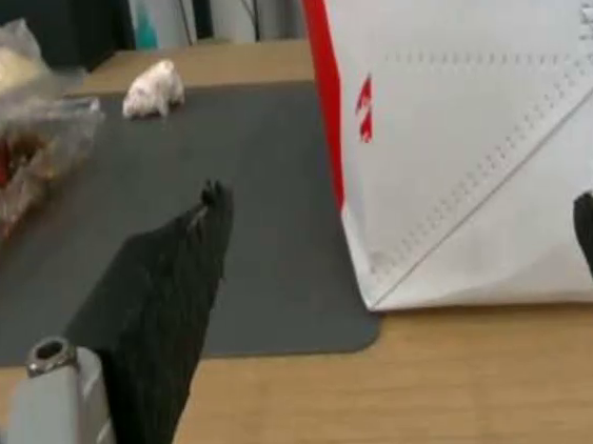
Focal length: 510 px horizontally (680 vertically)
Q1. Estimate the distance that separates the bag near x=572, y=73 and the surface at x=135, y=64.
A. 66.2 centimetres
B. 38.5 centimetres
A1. A

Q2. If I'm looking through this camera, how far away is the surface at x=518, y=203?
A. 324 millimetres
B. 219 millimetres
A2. B

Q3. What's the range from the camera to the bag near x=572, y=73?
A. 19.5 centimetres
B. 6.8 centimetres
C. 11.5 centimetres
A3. A

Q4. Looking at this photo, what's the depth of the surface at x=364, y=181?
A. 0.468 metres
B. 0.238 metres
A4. B

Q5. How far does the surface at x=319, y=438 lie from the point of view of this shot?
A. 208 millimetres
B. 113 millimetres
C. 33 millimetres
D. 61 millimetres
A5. A

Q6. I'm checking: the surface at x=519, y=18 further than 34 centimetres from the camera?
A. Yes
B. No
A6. B

